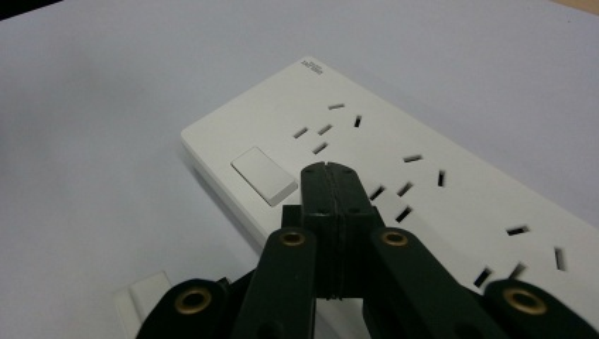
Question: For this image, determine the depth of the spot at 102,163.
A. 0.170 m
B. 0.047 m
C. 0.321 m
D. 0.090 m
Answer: A. 0.170 m

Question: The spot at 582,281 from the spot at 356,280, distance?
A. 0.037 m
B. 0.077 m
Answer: B. 0.077 m

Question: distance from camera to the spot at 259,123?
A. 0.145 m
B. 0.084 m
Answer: A. 0.145 m

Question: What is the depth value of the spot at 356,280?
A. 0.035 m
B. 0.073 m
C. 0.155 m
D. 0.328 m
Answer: B. 0.073 m

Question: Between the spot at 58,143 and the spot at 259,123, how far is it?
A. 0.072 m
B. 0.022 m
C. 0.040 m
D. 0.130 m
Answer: D. 0.130 m

